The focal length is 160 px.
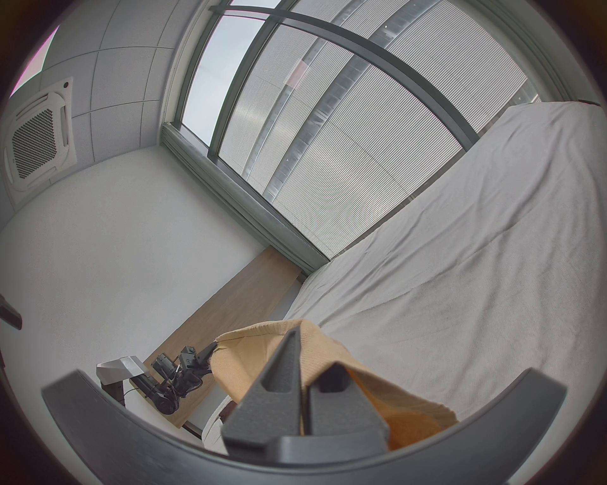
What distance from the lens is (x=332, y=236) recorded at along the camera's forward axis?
4.517 ft

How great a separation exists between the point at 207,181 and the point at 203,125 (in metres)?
0.723

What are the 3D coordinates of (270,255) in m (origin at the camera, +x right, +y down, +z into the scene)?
(-0.299, 0.117, 1.477)

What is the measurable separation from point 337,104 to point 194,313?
5.461 feet

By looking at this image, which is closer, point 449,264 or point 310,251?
point 449,264

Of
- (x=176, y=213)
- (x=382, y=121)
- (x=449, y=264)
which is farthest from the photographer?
(x=176, y=213)

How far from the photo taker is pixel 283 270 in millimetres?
1451

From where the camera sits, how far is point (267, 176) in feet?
4.575

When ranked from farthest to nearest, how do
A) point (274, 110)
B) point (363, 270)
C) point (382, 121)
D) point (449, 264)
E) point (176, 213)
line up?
point (176, 213)
point (274, 110)
point (382, 121)
point (363, 270)
point (449, 264)

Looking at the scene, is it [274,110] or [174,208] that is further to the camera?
[174,208]

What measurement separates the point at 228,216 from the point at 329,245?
1045 mm

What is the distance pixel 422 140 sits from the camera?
2.531 ft

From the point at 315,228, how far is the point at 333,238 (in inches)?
7.07

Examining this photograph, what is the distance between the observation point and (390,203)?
1.048m

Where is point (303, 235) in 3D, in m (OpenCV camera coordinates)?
(0.007, -0.072, 1.512)

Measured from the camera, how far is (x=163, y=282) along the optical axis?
2.975 feet

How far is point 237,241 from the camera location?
1.468 metres

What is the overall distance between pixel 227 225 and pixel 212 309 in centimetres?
82.8

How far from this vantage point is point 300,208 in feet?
4.600

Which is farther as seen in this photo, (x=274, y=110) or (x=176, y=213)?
(x=176, y=213)

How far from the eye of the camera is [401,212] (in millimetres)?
857

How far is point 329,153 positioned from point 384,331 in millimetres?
1123

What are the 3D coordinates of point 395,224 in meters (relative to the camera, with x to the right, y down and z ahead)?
(0.499, -0.098, 0.806)
